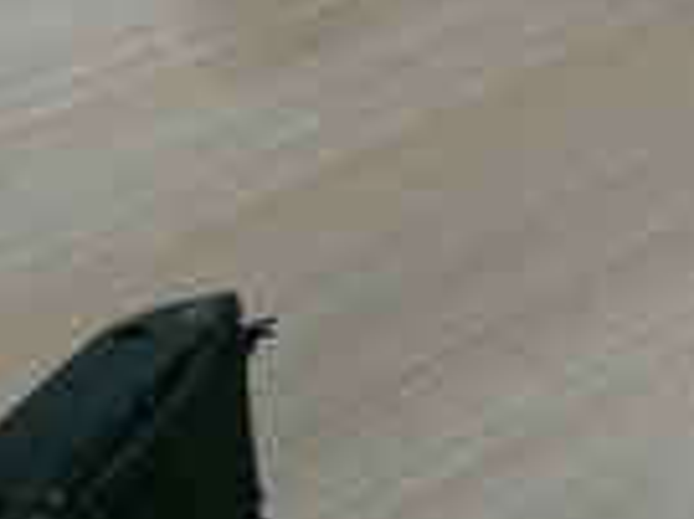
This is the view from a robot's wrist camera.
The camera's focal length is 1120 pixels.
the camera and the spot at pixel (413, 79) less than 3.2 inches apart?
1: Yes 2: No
2
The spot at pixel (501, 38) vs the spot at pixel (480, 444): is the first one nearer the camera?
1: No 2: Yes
1
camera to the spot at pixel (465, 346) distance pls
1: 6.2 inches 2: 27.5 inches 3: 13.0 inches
1
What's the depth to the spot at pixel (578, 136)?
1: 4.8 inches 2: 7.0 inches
2
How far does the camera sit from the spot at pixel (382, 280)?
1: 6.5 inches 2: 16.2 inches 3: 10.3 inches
1
